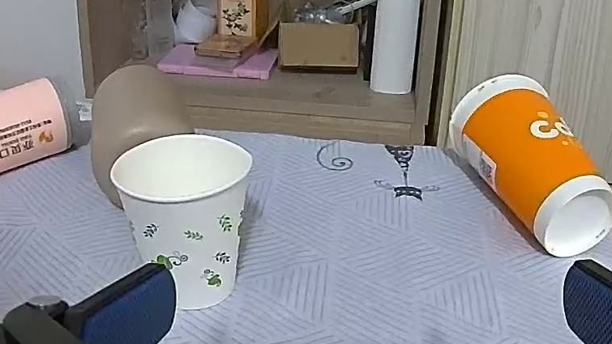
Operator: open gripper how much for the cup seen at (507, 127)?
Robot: Probably around 6.8 centimetres.
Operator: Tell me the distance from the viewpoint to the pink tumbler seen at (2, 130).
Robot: Somewhere near 39.3 centimetres.
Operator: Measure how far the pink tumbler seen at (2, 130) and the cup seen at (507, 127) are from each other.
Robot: About 37.3 centimetres, straight-line.
